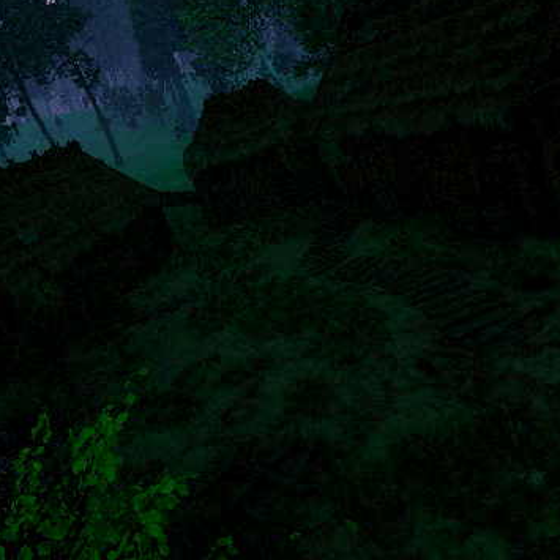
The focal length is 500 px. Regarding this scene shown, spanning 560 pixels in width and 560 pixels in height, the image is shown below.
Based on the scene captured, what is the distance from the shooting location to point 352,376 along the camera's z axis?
11.3 metres

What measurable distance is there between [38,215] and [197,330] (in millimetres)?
10645

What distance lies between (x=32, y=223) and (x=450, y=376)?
61.1 ft

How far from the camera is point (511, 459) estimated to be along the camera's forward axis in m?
7.87

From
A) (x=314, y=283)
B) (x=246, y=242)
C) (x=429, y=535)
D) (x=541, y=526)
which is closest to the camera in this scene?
(x=541, y=526)

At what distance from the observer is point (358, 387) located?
428 inches

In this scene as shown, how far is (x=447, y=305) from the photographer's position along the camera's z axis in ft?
41.1

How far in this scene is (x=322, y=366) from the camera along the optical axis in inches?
467

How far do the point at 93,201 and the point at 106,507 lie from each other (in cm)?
2271

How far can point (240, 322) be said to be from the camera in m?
15.9

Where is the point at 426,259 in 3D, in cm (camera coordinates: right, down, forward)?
(410, -71, 1508)

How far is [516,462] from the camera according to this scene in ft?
25.5

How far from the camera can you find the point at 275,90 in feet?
84.4

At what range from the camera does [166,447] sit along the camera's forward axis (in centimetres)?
1145

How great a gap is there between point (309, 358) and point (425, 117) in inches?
335

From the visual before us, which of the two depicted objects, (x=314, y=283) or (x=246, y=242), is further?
(x=246, y=242)

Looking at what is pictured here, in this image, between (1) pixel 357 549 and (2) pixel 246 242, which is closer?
(1) pixel 357 549

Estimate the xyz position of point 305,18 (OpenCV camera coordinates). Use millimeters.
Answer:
(2533, -26386, 48040)

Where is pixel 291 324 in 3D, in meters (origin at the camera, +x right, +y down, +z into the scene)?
(0.23, 1.09, 14.07)

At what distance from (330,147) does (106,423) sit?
20296mm

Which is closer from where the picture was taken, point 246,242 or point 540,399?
point 540,399

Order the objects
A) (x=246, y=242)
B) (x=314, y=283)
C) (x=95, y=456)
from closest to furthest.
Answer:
1. (x=95, y=456)
2. (x=314, y=283)
3. (x=246, y=242)

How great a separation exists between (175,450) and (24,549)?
24.4ft
